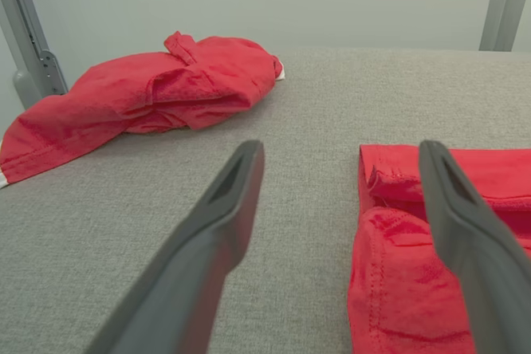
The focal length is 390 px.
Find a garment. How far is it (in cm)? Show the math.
Position in the image: (183, 87)
Edges: (4, 135), (271, 55)
Apparent size = √((271 − 4)² + (135 − 55)²) = 279 px
Actual size ≈ 23.5 cm
Distance from the camera = focal length × actual size / apparent size = 390 × 23.5 / 279 = 32.8 cm
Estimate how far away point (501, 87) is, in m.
0.424
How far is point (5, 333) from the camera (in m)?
0.208
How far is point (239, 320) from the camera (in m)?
0.215
